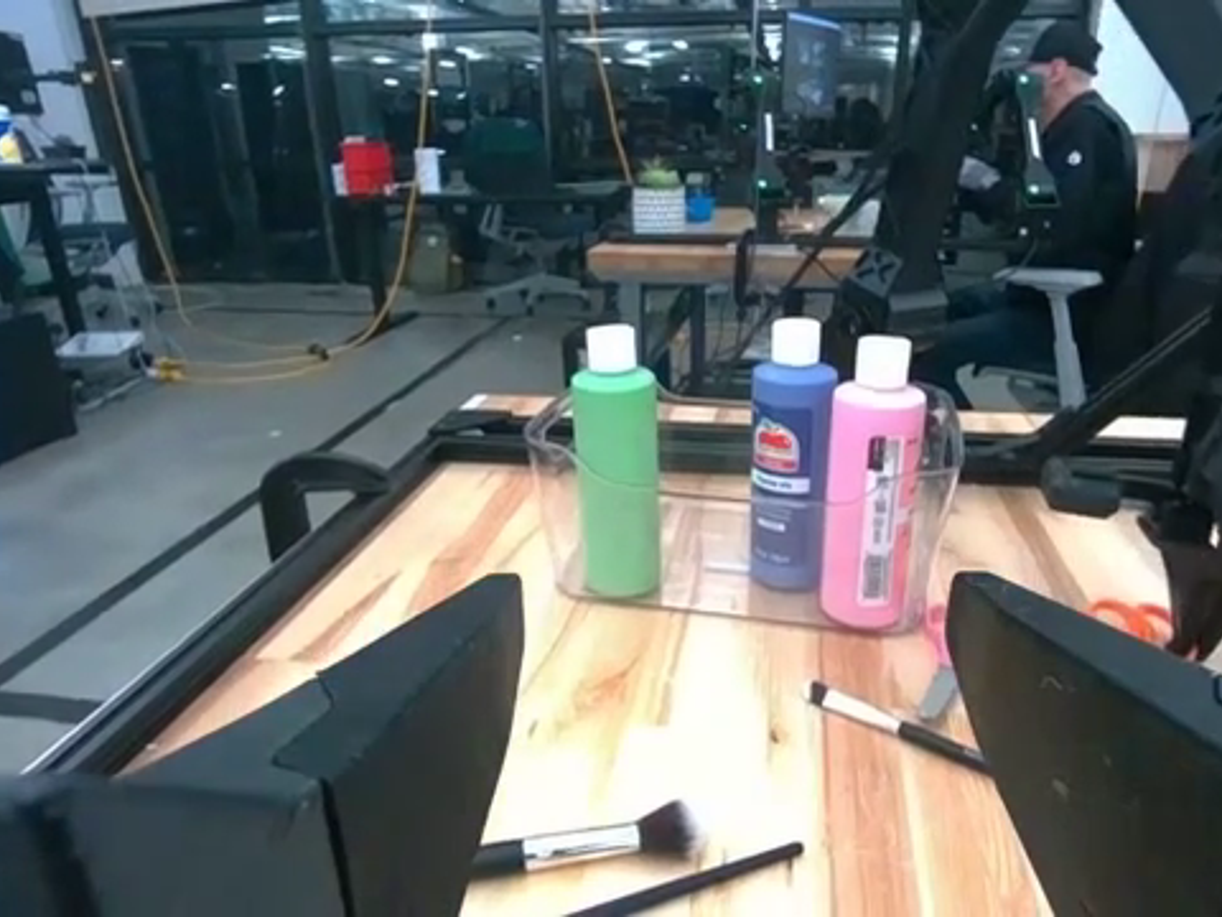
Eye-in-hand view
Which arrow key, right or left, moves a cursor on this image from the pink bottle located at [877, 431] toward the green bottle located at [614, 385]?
Left.

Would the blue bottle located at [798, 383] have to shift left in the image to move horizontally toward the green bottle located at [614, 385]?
Yes.

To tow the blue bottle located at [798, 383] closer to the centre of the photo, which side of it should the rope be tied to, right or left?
Left.

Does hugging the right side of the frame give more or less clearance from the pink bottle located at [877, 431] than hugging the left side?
Less.

